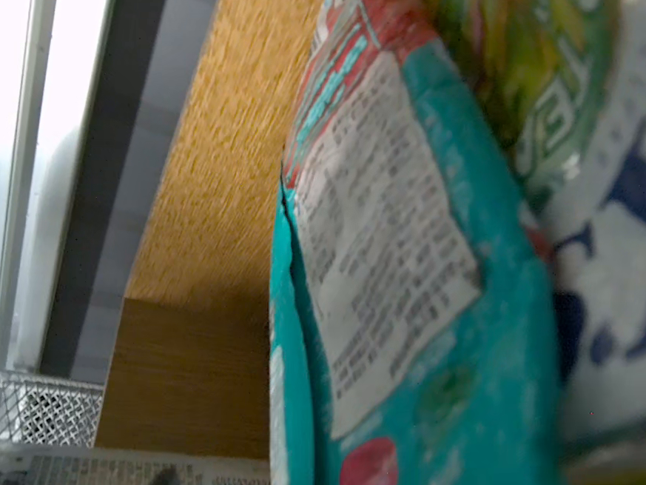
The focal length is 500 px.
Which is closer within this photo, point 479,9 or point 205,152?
point 479,9

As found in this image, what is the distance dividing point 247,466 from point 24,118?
138 millimetres

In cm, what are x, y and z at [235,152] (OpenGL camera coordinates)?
(-3.3, 3.2, -18.9)

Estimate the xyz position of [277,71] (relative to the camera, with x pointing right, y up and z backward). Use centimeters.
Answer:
(-1.5, 5.3, -16.3)

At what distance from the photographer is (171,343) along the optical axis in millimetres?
252

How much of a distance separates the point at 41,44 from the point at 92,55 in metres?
0.02

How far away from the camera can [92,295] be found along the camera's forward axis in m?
0.26

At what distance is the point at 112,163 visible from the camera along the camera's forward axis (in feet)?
0.69

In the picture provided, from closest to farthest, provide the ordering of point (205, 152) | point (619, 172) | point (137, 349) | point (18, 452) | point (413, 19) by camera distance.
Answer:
point (619, 172) → point (413, 19) → point (18, 452) → point (205, 152) → point (137, 349)

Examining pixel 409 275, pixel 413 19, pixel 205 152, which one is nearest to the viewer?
pixel 409 275

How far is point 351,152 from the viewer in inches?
4.02

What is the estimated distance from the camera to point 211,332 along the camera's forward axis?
10.38 inches

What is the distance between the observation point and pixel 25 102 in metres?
0.17

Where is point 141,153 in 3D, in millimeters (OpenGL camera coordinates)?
(-77, 36, -212)

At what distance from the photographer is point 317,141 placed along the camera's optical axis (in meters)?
0.12

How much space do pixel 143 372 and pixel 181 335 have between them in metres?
0.03

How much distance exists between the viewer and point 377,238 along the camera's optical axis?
88mm

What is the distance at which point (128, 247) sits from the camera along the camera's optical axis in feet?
0.81

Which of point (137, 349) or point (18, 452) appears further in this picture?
point (137, 349)

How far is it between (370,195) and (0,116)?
146mm

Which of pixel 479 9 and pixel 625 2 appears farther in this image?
pixel 479 9

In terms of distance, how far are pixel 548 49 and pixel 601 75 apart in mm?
13

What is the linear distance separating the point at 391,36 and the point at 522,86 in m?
0.04
